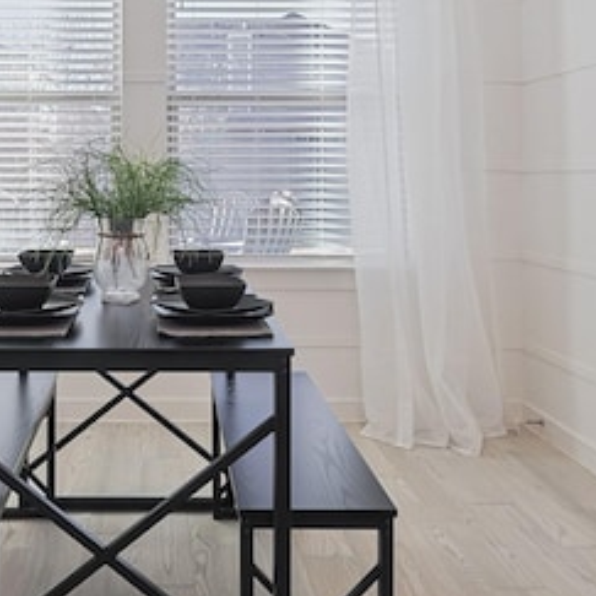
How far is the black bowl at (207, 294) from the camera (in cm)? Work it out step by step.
Endpoints: (179, 294), (245, 289)
Physical size ≈ 11.9 cm
Size in the image = √((245 - 179)² + (294 - 289)²) = 66 px
Focal length ≈ 1010 px
Distance = focal length × physical size / size in the image = 1010 × 11.9 / 66 = 182.1 cm
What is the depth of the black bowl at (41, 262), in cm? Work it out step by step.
Endpoints: (18, 262), (72, 262)
Physical size ≈ 11.3 cm
Size in the image = 72 - 18 = 54 px
Distance = focal length × physical size / size in the image = 1010 × 11.3 / 54 = 211.4 cm
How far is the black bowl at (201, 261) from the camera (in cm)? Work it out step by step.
Endpoints: (173, 262), (224, 260)
Physical size ≈ 10.3 cm
Size in the image = √((224 - 173)² + (262 - 260)²) = 51 px
Distance = focal length × physical size / size in the image = 1010 × 10.3 / 51 = 204.0 cm
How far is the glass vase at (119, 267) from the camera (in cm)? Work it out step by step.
Endpoints: (122, 224), (122, 304)
Physical size ≈ 16.8 cm
Size in the image = 304 - 224 = 80 px
Distance = focal length × physical size / size in the image = 1010 × 16.8 / 80 = 212.1 cm
